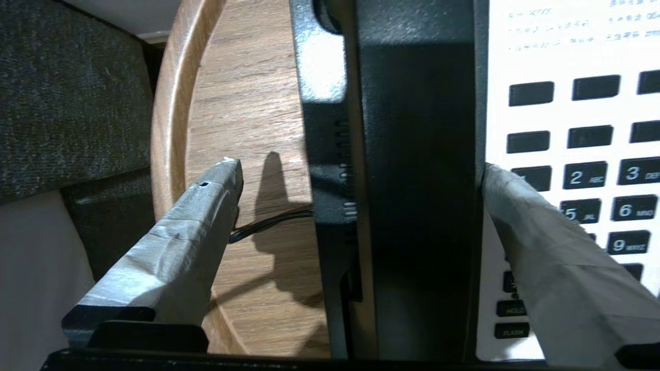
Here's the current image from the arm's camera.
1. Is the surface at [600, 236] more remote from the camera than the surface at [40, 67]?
nope
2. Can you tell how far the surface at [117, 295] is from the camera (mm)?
63 mm
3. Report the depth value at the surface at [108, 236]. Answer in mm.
529 mm
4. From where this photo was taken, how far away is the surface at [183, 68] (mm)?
171 mm
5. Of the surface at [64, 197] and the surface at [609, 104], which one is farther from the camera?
the surface at [64, 197]
